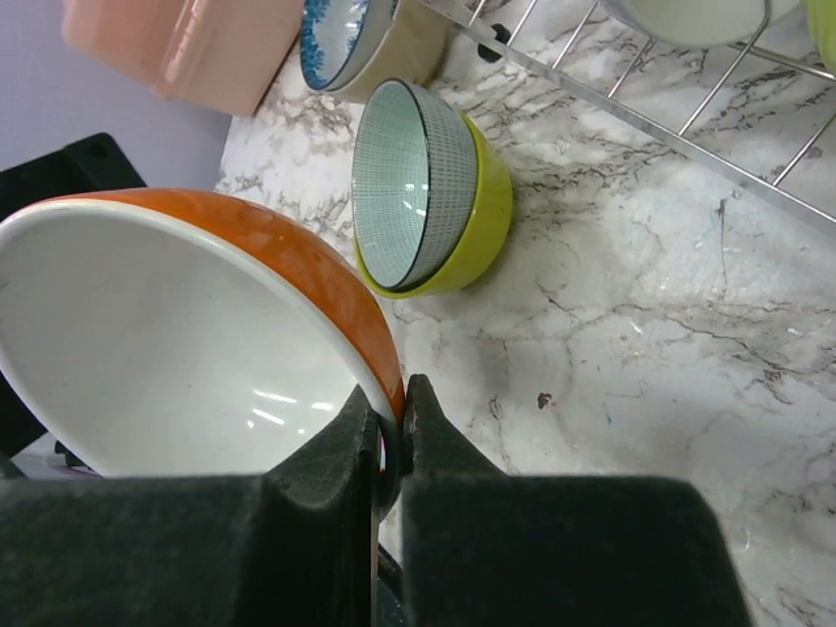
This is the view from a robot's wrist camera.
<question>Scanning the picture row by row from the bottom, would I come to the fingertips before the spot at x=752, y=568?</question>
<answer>No</answer>
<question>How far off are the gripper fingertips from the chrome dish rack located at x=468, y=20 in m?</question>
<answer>0.313 m</answer>
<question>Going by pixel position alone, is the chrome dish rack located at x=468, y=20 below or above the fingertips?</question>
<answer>Above</answer>
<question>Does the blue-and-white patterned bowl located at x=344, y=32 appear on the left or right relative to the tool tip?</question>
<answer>Left</answer>
